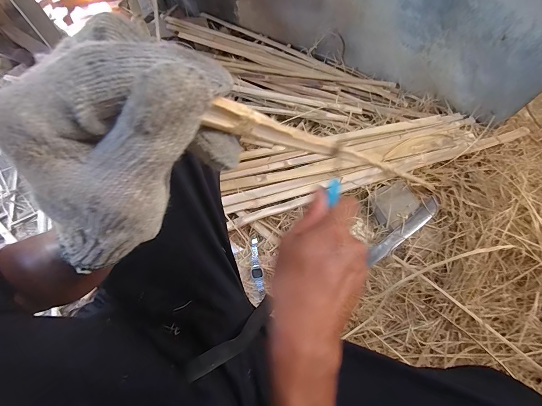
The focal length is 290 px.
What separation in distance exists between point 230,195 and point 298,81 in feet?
1.391

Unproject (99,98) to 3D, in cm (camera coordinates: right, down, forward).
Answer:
(-6.6, -4.1, 11.1)

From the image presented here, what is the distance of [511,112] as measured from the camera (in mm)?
766

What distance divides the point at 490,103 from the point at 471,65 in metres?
0.126

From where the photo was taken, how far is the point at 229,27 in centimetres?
103.0

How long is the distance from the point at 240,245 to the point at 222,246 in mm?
375

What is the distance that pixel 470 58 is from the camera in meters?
0.718

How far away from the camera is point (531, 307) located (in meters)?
0.593

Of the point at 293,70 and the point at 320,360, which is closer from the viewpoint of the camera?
the point at 320,360

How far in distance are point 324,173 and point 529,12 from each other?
0.534 m

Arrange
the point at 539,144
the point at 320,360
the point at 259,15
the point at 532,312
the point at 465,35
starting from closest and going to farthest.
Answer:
the point at 320,360, the point at 532,312, the point at 465,35, the point at 539,144, the point at 259,15

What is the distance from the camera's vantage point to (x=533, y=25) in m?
0.601

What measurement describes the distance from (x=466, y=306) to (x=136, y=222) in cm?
72.4

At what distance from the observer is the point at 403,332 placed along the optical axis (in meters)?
0.649

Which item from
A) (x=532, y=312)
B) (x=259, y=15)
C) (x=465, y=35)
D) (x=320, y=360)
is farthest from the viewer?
(x=259, y=15)

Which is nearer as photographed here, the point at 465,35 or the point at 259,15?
the point at 465,35

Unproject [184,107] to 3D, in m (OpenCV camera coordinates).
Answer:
(-0.032, -0.035, 0.105)

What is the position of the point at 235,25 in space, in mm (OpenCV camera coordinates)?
(-130, -644, 1037)

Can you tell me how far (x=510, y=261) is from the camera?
2.055 feet

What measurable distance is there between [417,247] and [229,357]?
555 mm

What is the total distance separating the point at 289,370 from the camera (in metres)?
0.197

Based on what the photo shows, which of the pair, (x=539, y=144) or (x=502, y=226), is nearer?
(x=502, y=226)

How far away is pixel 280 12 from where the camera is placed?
0.920 metres
